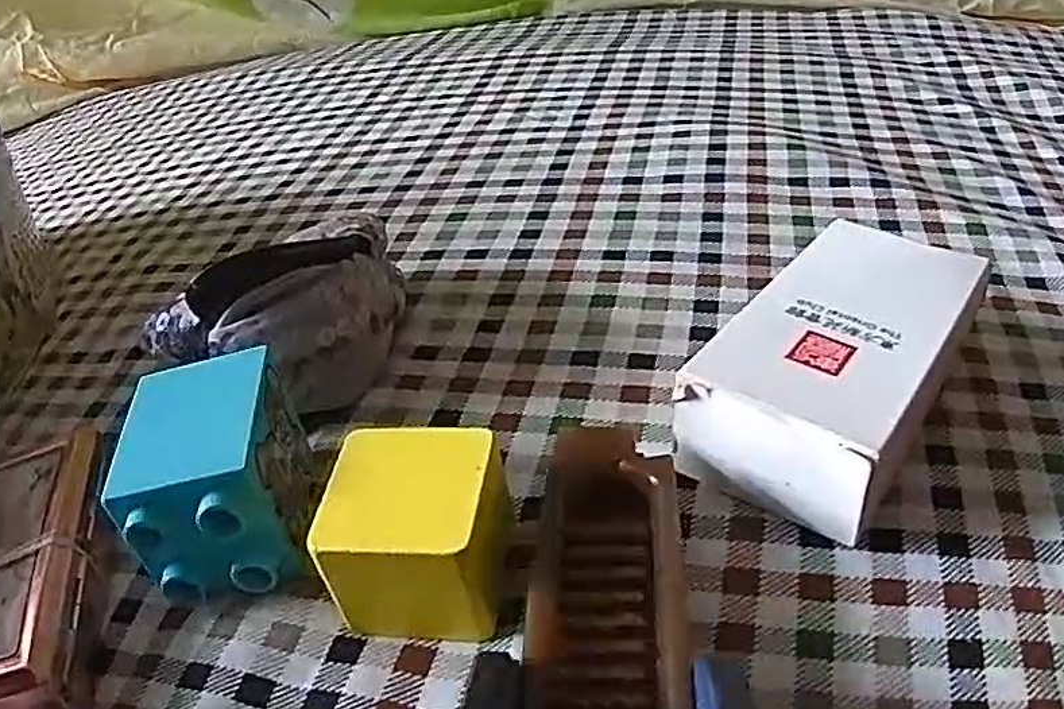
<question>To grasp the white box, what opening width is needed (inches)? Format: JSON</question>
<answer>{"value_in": 1.6}</answer>
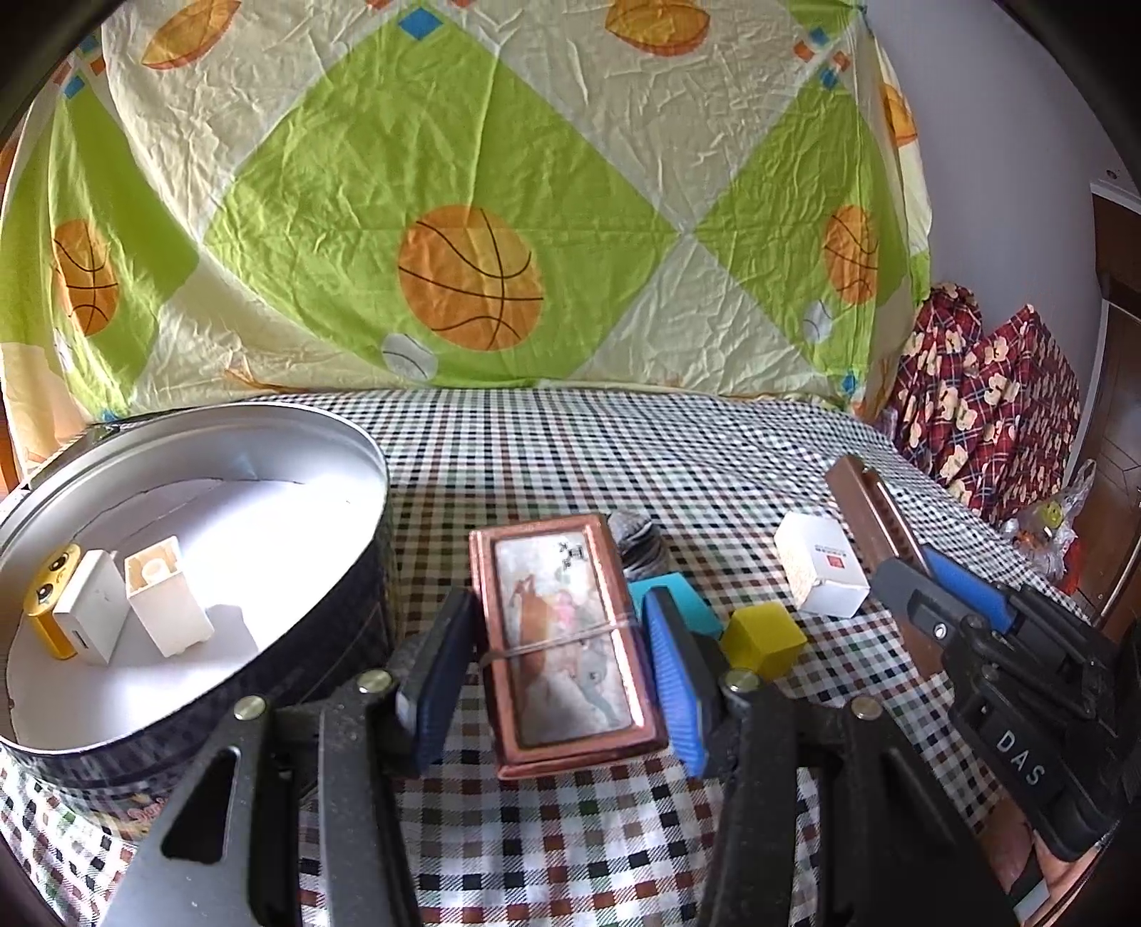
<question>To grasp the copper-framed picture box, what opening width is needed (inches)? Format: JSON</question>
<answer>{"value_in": 1.6}</answer>
